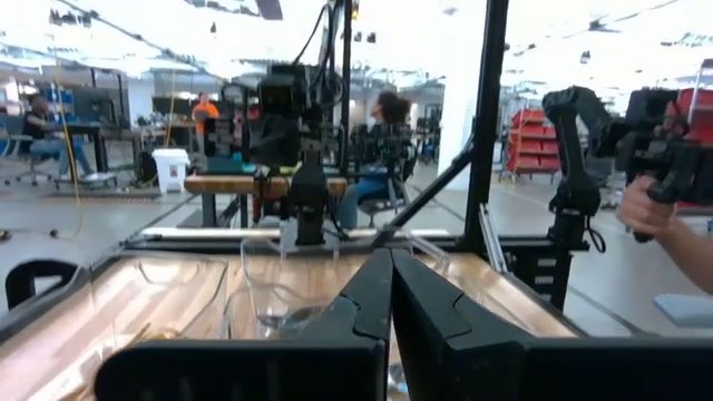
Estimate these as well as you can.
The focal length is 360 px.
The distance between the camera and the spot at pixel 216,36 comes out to 4.92m.
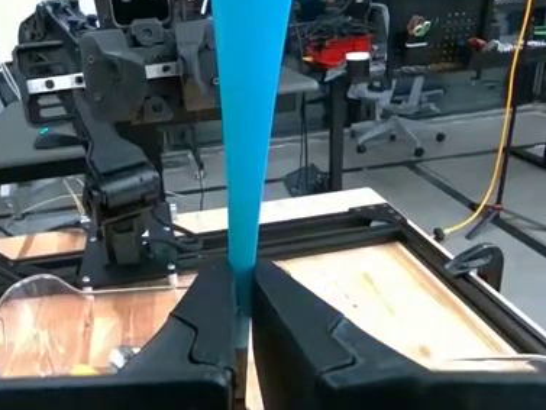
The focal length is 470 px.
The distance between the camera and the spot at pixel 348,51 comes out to 2.49m.
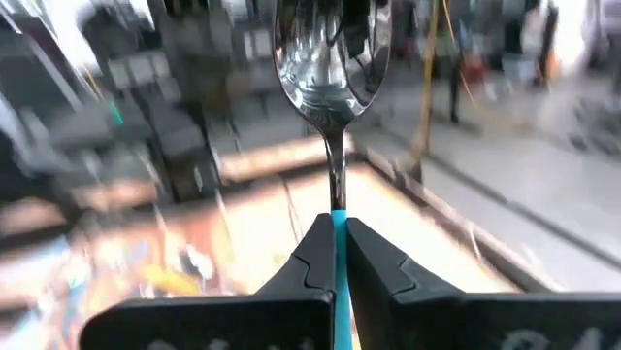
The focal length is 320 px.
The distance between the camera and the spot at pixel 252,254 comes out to 0.47m.
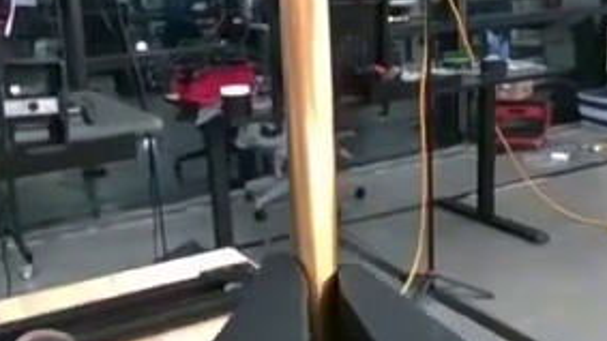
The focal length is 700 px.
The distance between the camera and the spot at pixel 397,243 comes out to 3.26m.
